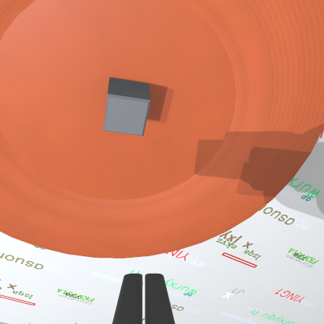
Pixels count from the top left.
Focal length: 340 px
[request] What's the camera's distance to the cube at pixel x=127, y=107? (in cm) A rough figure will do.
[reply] 18 cm
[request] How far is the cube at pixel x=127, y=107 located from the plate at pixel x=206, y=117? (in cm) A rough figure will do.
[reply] 6 cm
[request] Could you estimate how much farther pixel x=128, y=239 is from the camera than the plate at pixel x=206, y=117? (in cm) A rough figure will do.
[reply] 5 cm
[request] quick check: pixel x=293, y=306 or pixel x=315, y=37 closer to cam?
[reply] Pixel x=315, y=37
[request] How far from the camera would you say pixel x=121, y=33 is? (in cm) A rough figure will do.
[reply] 18 cm
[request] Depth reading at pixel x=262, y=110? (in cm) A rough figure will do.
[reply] 21 cm
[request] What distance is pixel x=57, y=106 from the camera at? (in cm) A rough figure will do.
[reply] 20 cm
